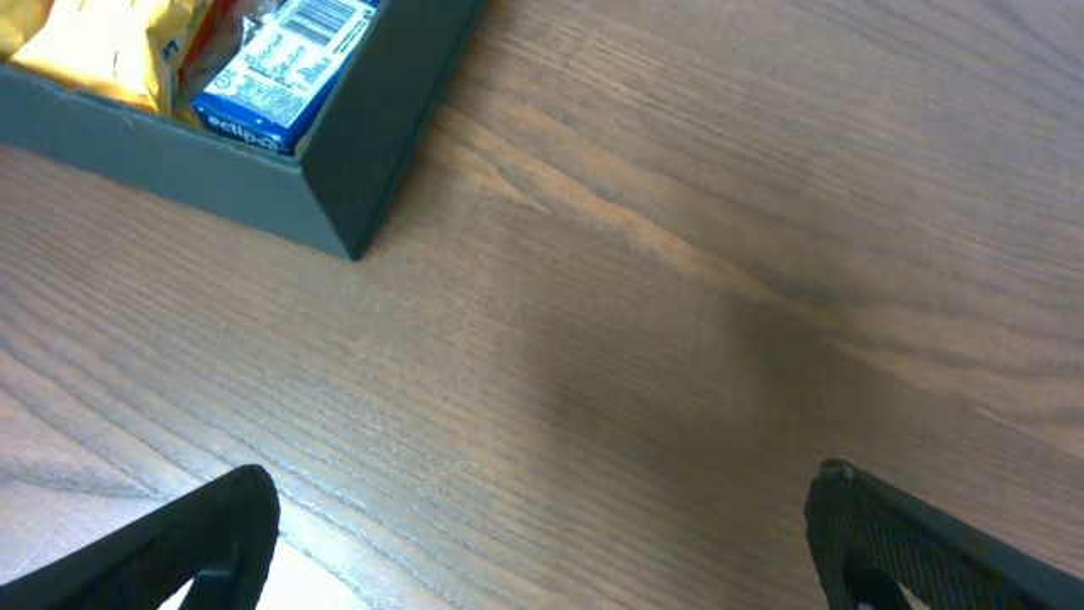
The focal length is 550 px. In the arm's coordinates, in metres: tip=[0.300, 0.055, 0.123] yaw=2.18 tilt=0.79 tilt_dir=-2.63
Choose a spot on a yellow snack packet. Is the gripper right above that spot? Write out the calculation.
Yellow snack packet: at (107, 48)
Spot straight below the gripper: (507, 506)
Offset right in the image ≈ -0.144 m
Offset up in the image ≈ 0.146 m
Image right, in the arm's axes = (cos(yaw), sin(yaw)) = (cos(2.18), sin(2.18)) = (-0.572, 0.820)
Image up, in the arm's axes = (-sin(yaw), cos(yaw)) = (-0.820, -0.572)
Move = offset right × image right + offset up × image up = -0.144 × (-0.572, 0.820) + 0.146 × (-0.820, -0.572) = (-0.037, -0.202) m
Target = tip + move = (0.300, 0.055) + (-0.037, -0.202) = (0.263, -0.147) m
Distance to move = √((-0.037)² + (-0.202)²) = 0.205 m
Lined up (within 0.02 m)? 0.205 ≥ 0.02, so no
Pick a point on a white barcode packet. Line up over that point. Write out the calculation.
White barcode packet: at (258, 104)
Spot straight below the gripper: (507, 506)
Offset right in the image ≈ -0.094 m
Offset up in the image ≈ 0.133 m
Image right, in the arm's axes = (cos(yaw), sin(yaw)) = (cos(2.18), sin(2.18)) = (-0.572, 0.820)
Image up, in the arm's axes = (-sin(yaw), cos(yaw)) = (-0.820, -0.572)
Move = offset right × image right + offset up × image up = -0.094 × (-0.572, 0.820) + 0.133 × (-0.820, -0.572) = (-0.055, -0.153) m
Target = tip + move = (0.300, 0.055) + (-0.055, -0.153) = (0.245, -0.098) m
Distance to move = √((-0.055)² + (-0.153)²) = 0.163 m
Lined up before the move (within 0.02 m)? 0.163 ≥ 0.02, so no
